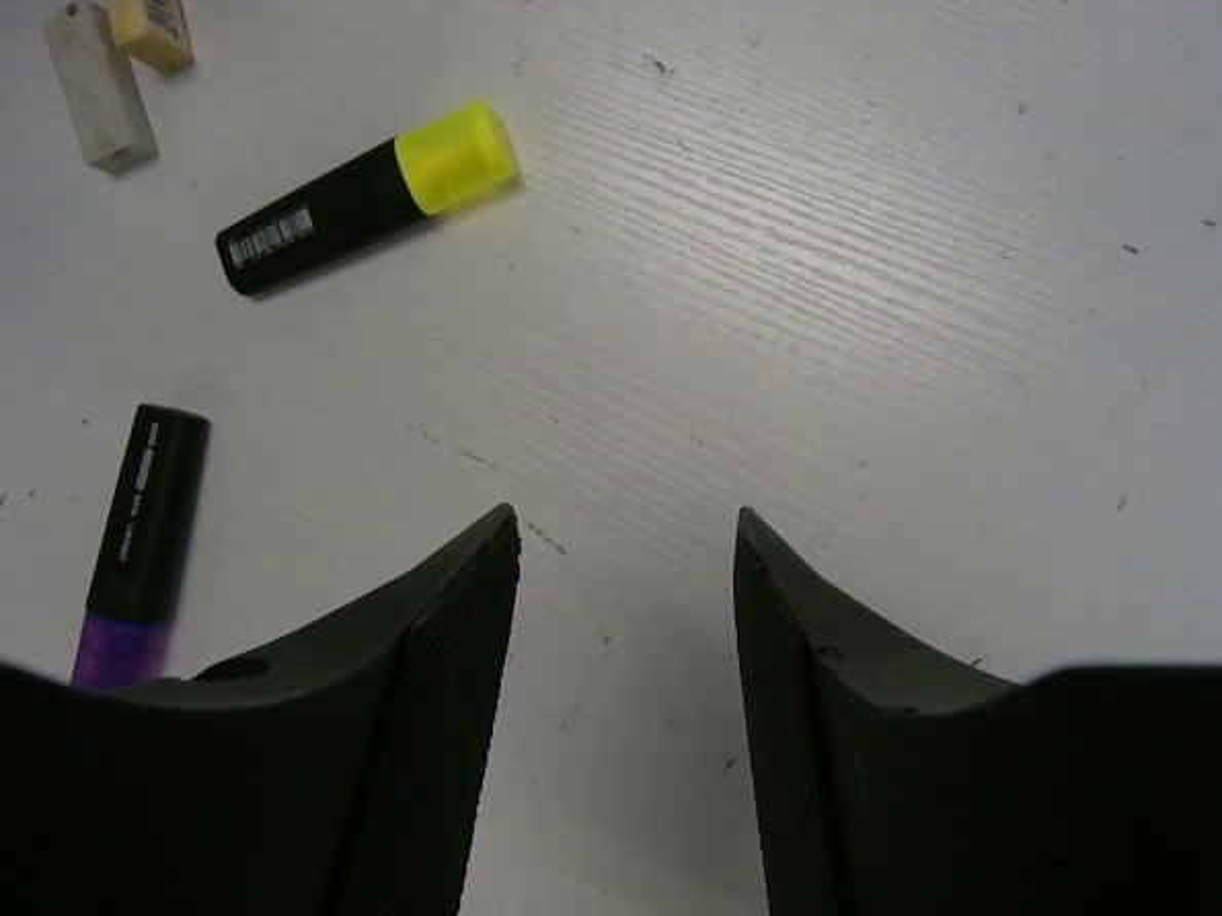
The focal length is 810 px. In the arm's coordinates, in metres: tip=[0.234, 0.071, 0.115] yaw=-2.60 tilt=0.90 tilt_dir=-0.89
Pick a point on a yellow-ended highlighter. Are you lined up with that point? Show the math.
Yellow-ended highlighter: at (459, 157)
Going straight down, the gripper lands at: (693, 490)
Offset right in the picture ≈ -0.071 m
Offset up in the picture ≈ 0.102 m
Picture right, in the arm's axes = (cos(yaw), sin(yaw)) = (cos(-2.60), sin(-2.60)) = (-0.857, -0.516)
Picture up, in the arm's axes = (-sin(yaw), cos(yaw)) = (0.516, -0.857)
Move = offset right * picture right + offset up * picture up = -0.071 * (-0.857, -0.516) + 0.102 * (0.516, -0.857) = (0.113, -0.051) m
Goal = tip + move = (0.234, 0.071) + (0.113, -0.051) = (0.347, 0.020) m
Length of the move = sqrt(0.113^2 + (-0.051)^2) = 0.124 m
Lined up (within 0.02 m)? 0.124 >= 0.02, so no
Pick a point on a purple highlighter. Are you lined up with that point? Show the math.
Purple highlighter: at (148, 526)
Going straight down, the gripper lands at: (693, 490)
Offset right in the picture ≈ -0.183 m
Offset up in the picture ≈ -0.016 m
Picture right, in the arm's axes = (cos(yaw), sin(yaw)) = (cos(-2.60), sin(-2.60)) = (-0.857, -0.516)
Picture up, in the arm's axes = (-sin(yaw), cos(yaw)) = (0.516, -0.857)
Move = offset right * picture right + offset up * picture up = -0.183 * (-0.857, -0.516) + (-0.016) * (0.516, -0.857) = (0.149, 0.108) m
Goal = tip + move = (0.234, 0.071) + (0.149, 0.108) = (0.383, 0.179) m
Length of the move = sqrt(0.149^2 + 0.108^2) = 0.184 m
Lined up (within 0.02 m)? 0.184 >= 0.02, so no
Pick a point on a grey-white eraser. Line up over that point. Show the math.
Grey-white eraser: at (97, 83)
Going straight down, the gripper lands at: (693, 490)
Offset right in the picture ≈ -0.204 m
Offset up in the picture ≈ 0.136 m
Picture right, in the arm's axes = (cos(yaw), sin(yaw)) = (cos(-2.60), sin(-2.60)) = (-0.857, -0.516)
Picture up, in the arm's axes = (-sin(yaw), cos(yaw)) = (0.516, -0.857)
Move = offset right * picture right + offset up * picture up = -0.204 * (-0.857, -0.516) + 0.136 * (0.516, -0.857) = (0.245, -0.011) m
Goal = tip + move = (0.234, 0.071) + (0.245, -0.011) = (0.479, 0.060) m
Length of the move = sqrt(0.245^2 + (-0.011)^2) = 0.245 m
Lined up before the move (within 0.02 m)? 0.245 >= 0.02, so no
